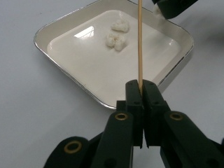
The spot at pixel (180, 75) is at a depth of 17 cm.
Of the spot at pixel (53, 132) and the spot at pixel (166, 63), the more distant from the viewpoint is the spot at pixel (166, 63).
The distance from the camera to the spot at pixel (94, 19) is 23 cm.
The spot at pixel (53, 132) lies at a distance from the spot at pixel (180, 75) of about 15 cm.
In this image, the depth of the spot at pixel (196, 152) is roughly 5 cm.
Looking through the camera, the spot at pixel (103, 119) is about 14 cm away.
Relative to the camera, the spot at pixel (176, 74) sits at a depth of 17 cm.
